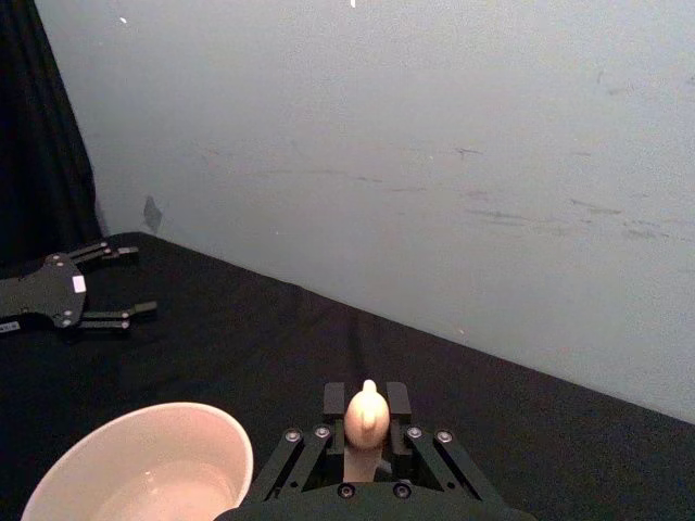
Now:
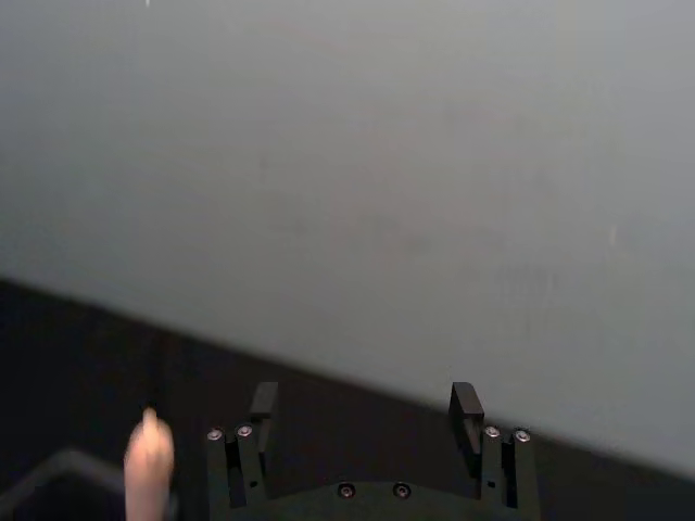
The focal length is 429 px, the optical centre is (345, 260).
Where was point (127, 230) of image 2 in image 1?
[326, 220]
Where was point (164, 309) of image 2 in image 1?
[357, 293]
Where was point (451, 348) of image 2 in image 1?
[677, 351]
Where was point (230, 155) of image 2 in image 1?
[428, 148]
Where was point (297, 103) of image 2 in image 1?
[502, 91]
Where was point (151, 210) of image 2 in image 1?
[349, 201]
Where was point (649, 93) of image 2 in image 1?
out of view
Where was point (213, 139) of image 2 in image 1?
[412, 133]
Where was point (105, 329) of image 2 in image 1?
[309, 308]
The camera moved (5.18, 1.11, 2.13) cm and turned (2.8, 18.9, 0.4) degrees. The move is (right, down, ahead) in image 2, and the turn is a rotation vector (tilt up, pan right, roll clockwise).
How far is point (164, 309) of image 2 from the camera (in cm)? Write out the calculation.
In image 1: (357, 293)
Lens distortion: small
With the camera's turn undone = (357, 293) rotated by (-2.8, -18.9, -0.4) degrees = (211, 317)
Parallax in x = 211 - 164 = 47 px
Pixels from centre = 211 - 345 = -134 px
Depth = (focal length * move right - pixels from centre * move ahead) / parallax = (429 * 5.18 - (-134) * 2.13) / 47 = (2222.22 - (-285.42)) / 47 = 2507.64 / 47 = 53.4 cm
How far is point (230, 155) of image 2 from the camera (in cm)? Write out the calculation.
In image 1: (428, 148)
Lens distortion: small
With the camera's turn undone = (428, 148) rotated by (-2.8, -18.9, -0.4) degrees = (284, 171)
Parallax in x = 284 - 230 = 54 px
Pixels from centre = 284 - 345 = -61 px
Depth = (focal length * move right - pixels from centre * move ahead) / parallax = (429 * 5.18 - (-61) * 2.13) / 54 = (2222.22 - (-129.93)) / 54 = 2352.15 / 54 = 43.6 cm
